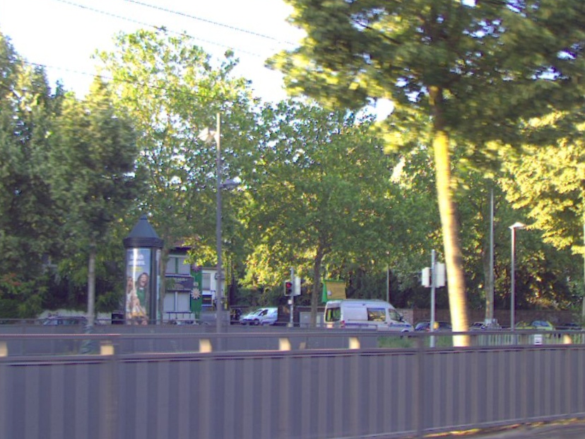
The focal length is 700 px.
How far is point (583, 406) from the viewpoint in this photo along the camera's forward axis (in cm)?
747

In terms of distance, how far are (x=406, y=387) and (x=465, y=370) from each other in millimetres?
776

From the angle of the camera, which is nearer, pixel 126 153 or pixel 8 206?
pixel 126 153

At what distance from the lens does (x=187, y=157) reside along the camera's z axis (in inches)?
1307

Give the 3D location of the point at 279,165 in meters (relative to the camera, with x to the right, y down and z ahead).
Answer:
(-0.79, -2.72, 37.45)

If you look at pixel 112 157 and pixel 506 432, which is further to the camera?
pixel 112 157

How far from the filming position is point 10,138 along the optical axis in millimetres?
25265

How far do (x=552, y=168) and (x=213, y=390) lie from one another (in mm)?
25919

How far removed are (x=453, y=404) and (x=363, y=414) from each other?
42.2 inches

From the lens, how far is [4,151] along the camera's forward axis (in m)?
23.9

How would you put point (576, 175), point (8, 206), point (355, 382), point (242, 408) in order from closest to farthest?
point (242, 408)
point (355, 382)
point (8, 206)
point (576, 175)

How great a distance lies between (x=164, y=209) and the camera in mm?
32069

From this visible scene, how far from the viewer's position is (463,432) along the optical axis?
649cm

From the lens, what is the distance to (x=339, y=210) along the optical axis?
3585 centimetres

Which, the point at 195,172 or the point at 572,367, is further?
the point at 195,172

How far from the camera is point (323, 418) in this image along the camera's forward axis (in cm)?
549

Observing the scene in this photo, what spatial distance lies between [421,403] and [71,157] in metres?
13.2

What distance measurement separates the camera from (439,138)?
7.87m

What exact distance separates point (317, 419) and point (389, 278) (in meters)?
59.3

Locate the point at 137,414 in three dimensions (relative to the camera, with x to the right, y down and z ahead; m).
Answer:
(-1.05, 1.27, 4.55)

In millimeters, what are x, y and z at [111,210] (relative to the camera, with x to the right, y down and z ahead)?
(-4428, -226, 16670)

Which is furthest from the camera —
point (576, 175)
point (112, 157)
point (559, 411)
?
point (576, 175)

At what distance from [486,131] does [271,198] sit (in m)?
36.4
